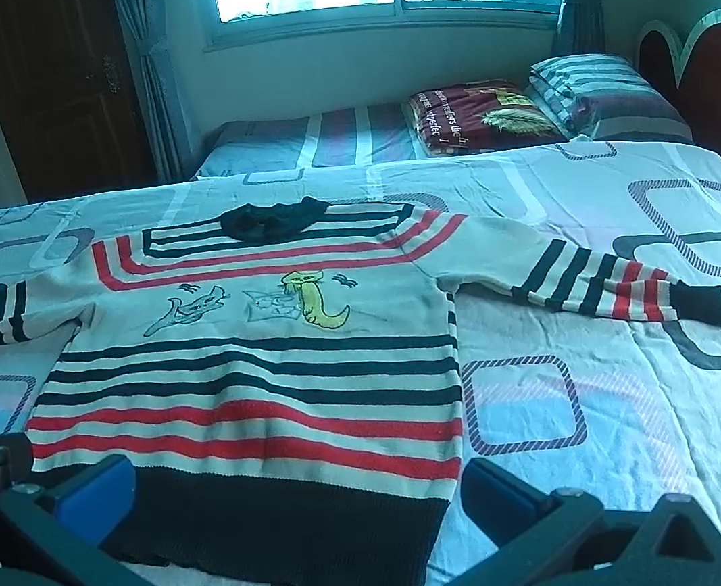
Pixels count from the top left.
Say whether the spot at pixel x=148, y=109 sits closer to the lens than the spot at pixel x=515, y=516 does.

no

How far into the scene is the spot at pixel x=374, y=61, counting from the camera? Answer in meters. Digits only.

2.09

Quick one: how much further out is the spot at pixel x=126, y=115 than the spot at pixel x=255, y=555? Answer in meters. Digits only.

1.85

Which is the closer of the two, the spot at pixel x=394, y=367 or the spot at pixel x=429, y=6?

spot at pixel x=394, y=367

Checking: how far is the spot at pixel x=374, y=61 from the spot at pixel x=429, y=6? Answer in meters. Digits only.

0.37

